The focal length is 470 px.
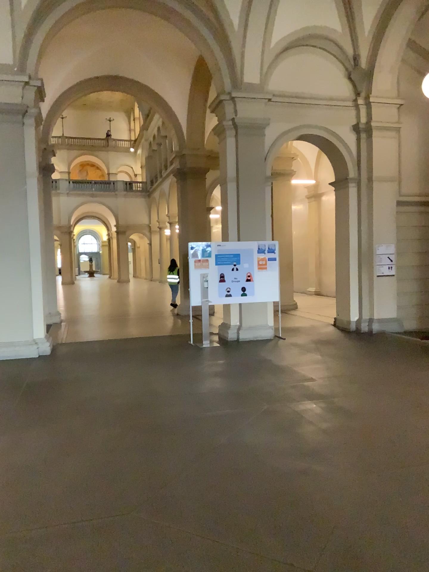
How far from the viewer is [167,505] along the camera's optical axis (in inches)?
119

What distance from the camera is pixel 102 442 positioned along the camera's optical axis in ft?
13.5

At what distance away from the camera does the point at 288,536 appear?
2.66 meters

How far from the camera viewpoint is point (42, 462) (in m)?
3.71

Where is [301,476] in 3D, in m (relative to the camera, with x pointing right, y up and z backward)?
(0.63, -1.40, -3.39)

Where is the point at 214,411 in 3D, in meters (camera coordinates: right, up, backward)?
(0.01, -1.35, -4.88)

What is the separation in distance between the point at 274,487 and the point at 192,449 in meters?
0.91

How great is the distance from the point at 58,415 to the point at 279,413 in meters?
2.23

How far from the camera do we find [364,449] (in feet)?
12.5

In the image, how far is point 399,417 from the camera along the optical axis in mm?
4496

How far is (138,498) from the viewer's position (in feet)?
10.2

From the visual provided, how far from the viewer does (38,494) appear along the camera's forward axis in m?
3.22

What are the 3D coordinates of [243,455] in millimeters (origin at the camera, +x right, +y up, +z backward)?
(238, -1399, -3773)

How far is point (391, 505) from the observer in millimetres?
2969
